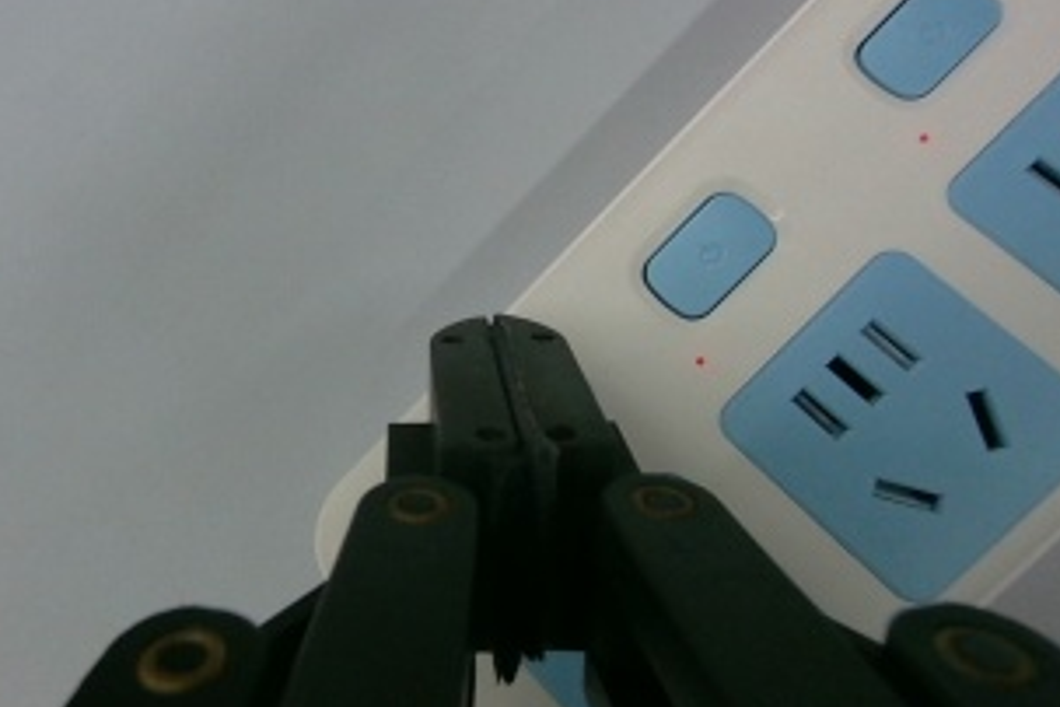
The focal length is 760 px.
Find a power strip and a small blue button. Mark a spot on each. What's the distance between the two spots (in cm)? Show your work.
Power strip: pixel (855, 302), depth ≈ 10.1 cm
Small blue button: pixel (722, 243), depth ≈ 10.7 cm
Offset across the image ≈ 1.8 cm
Depth offset = 10.7 − 10.1 = 0.6 cm
Total distance = √(offset across the image² + depth offset²) = √(1.8² + 0.6²) = 1.9 cm
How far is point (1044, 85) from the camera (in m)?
0.099
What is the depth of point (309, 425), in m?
0.149
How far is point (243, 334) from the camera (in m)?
0.155
